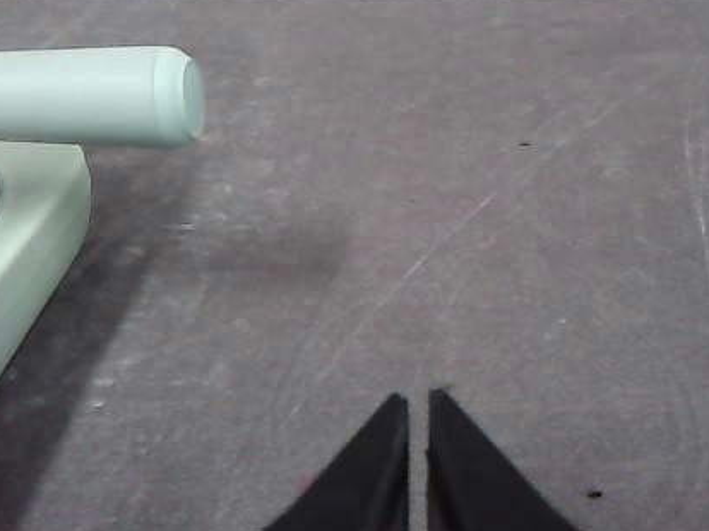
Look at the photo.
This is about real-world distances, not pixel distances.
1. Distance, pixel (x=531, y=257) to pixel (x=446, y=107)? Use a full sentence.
Measured in 3D, the distance from pixel (x=531, y=257) to pixel (x=446, y=107) is 16.6 cm.
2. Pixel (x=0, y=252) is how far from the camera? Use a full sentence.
The estimated depth of pixel (x=0, y=252) from the camera is 27.5 cm.
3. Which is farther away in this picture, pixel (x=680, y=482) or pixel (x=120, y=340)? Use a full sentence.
As for pixel (x=680, y=482) and pixel (x=120, y=340), the farther away is pixel (x=120, y=340).
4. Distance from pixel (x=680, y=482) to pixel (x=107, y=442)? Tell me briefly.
From pixel (x=107, y=442) to pixel (x=680, y=482) it is 19.4 cm.
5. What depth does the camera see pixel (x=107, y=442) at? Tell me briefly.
In camera coordinates, pixel (x=107, y=442) has a depth of 27.6 cm.
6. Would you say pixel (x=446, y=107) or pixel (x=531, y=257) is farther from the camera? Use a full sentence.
From the camera's viewpoint, the farther of pixel (x=446, y=107) and pixel (x=531, y=257) is pixel (x=446, y=107).
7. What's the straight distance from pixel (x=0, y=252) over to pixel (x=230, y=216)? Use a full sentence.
In the real scene, pixel (x=0, y=252) and pixel (x=230, y=216) are separated by 12.9 cm, point to point.
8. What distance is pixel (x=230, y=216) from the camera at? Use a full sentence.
The distance between the camera and pixel (x=230, y=216) comes out to 38.9 cm.
